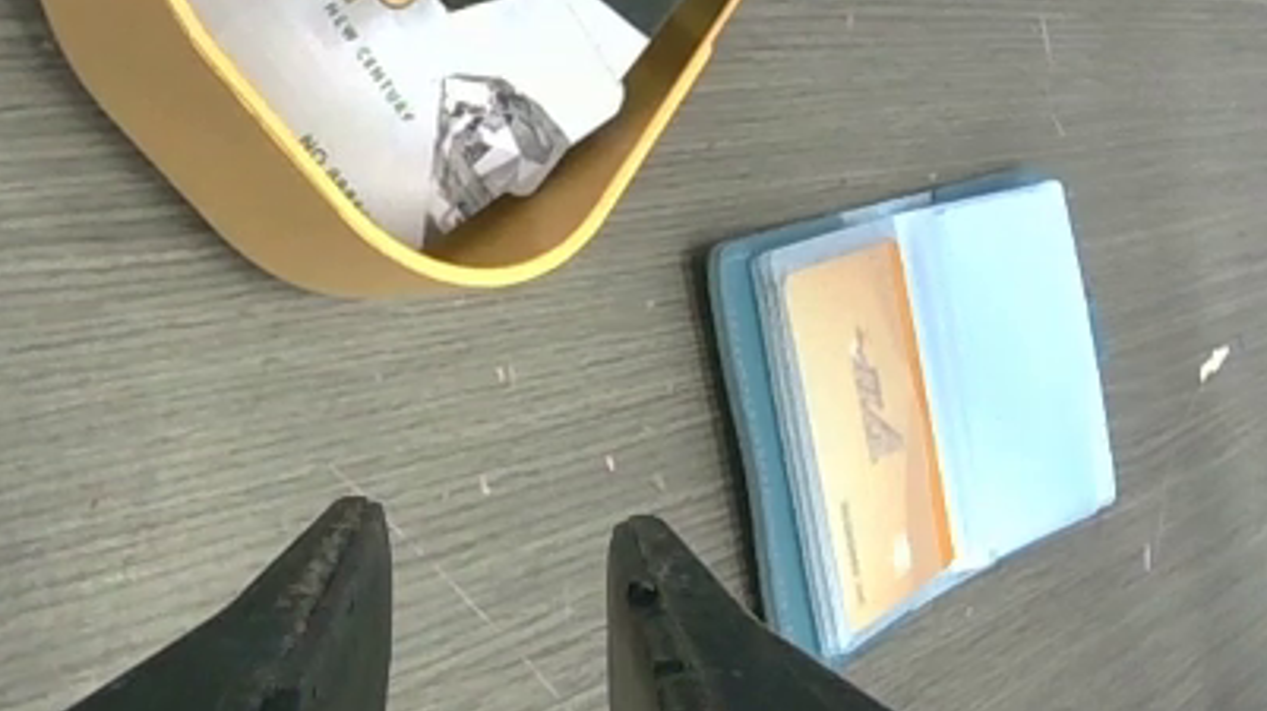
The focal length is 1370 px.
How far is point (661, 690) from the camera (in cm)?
9.1
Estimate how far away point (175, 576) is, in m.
0.219
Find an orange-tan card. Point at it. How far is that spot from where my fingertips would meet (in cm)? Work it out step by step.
Where the fingertips would meet: pixel (491, 530), depth ≈ 14.9 cm
Orange-tan card: pixel (845, 295), depth ≈ 32.4 cm
Ahead = object depth - fingertip depth = 32.4 - 14.9 = 17.5 cm
Right of the fingertips ≈ 8.1 cm
Down from the fingertips ≈ -3.5 cm
Total distance = sqrt(ahead^2 + right^2 + down^2) = sqrt(17.5^2 + 8.1^2 + (-3.5)^2) = 19.6 cm
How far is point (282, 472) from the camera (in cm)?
23.4
